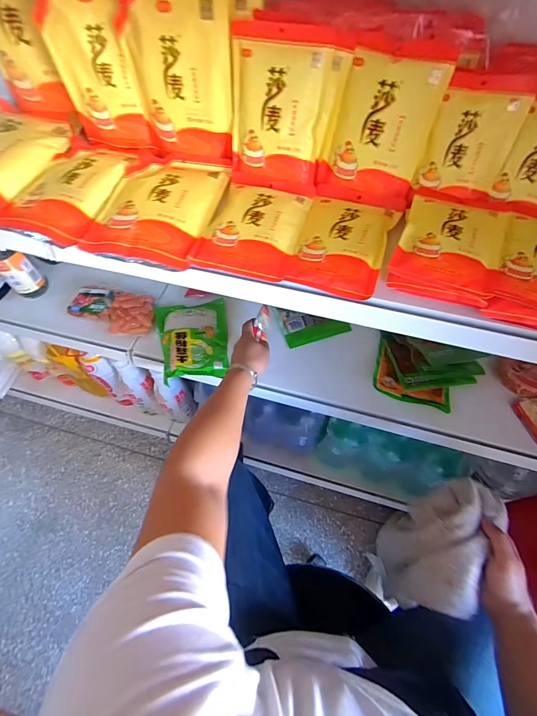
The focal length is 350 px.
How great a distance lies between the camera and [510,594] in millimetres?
436

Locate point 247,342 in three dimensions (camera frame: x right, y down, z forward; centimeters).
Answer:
(-3.5, -2.6, 58.5)

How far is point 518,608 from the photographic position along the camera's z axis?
16.78 inches

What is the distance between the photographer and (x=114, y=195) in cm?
46.3

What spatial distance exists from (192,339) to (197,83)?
416mm

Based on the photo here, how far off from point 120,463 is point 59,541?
26.0 cm

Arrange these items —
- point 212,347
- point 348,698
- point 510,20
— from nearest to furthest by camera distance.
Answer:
point 348,698, point 510,20, point 212,347

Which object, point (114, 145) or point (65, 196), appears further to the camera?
point (114, 145)

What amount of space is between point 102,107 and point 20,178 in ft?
0.505

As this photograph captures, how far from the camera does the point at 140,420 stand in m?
1.176

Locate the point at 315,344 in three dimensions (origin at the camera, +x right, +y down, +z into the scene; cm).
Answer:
(10.2, -2.9, 74.8)

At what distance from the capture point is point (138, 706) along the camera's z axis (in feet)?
0.523

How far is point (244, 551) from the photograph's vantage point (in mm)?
518

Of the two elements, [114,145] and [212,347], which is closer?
[114,145]

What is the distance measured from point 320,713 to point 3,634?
1.125 metres

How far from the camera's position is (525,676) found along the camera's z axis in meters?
0.400

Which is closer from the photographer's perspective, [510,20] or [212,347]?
[510,20]

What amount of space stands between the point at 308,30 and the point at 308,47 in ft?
0.056

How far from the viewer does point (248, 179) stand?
48.4 centimetres

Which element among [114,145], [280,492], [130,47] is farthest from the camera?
[280,492]

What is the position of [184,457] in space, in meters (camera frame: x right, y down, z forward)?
(-0.093, 0.110, 0.384)

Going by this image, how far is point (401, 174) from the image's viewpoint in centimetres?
43.9

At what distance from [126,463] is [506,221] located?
1131 mm
